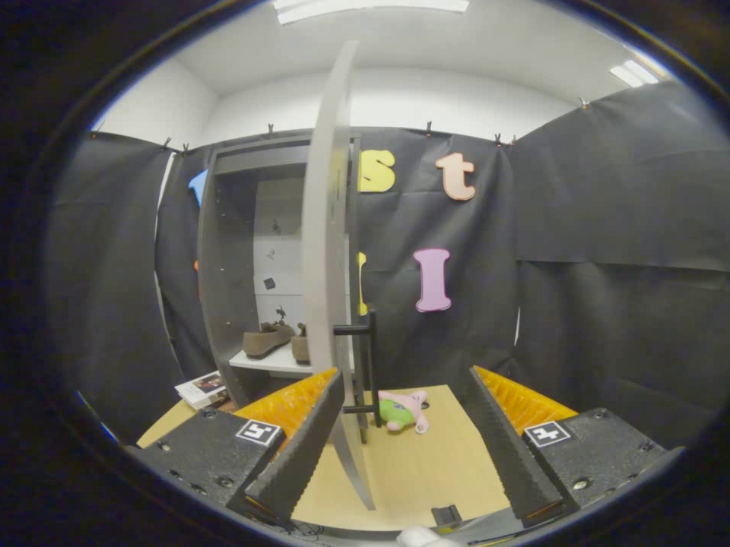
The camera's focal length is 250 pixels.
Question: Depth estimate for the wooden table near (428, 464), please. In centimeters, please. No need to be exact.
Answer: Approximately 47 centimeters.

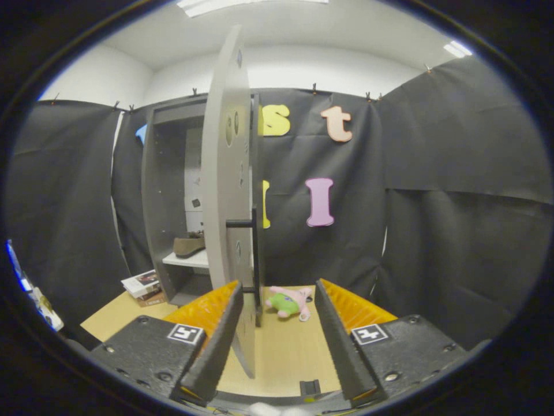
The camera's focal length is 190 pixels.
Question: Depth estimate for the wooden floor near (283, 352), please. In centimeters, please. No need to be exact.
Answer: Approximately 46 centimeters.

